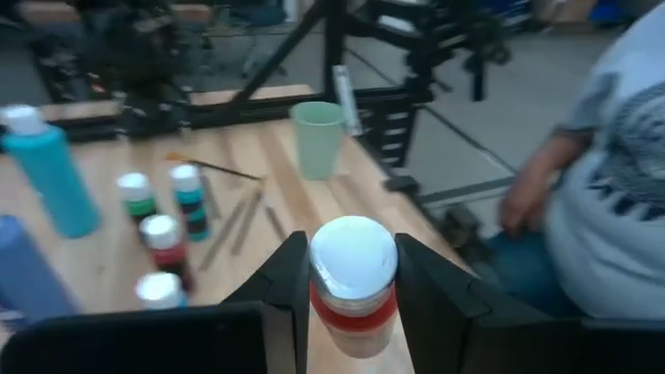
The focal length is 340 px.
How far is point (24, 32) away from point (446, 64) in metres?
0.696

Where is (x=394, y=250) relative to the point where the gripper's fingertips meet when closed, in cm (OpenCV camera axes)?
(0.7, -0.2, -1.3)

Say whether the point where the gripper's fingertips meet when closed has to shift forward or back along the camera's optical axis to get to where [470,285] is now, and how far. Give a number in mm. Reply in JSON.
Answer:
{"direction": "back", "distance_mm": 39}

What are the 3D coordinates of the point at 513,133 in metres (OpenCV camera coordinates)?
(1.293, -0.412, 2.419)

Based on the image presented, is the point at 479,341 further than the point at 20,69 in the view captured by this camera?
No

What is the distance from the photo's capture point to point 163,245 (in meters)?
0.313

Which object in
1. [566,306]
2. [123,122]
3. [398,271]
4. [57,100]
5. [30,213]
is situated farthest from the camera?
[57,100]

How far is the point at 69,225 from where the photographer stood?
408mm

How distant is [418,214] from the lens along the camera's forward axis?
497mm

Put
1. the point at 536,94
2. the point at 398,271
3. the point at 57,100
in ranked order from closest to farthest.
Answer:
the point at 398,271
the point at 57,100
the point at 536,94

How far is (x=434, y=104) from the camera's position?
2.744m

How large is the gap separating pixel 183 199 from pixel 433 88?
2.131 feet

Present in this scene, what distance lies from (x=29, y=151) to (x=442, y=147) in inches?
84.40

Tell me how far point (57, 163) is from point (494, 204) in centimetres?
180.7

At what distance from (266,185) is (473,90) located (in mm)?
481

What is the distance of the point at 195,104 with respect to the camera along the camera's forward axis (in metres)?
0.746

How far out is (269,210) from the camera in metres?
0.482

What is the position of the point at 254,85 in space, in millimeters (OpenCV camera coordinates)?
(-156, -203, 649)

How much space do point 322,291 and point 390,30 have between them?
0.837 m

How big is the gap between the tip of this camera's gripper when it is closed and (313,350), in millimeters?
258

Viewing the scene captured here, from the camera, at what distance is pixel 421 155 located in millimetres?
2115

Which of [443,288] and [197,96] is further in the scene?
[197,96]

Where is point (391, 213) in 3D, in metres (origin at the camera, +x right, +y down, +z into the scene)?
(0.083, 0.034, 0.496)

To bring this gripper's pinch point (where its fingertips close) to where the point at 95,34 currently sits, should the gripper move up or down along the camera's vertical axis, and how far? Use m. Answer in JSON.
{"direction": "up", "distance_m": 0.205}

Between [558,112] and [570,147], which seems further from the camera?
[558,112]

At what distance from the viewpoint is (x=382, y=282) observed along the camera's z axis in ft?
0.306

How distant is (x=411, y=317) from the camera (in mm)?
84
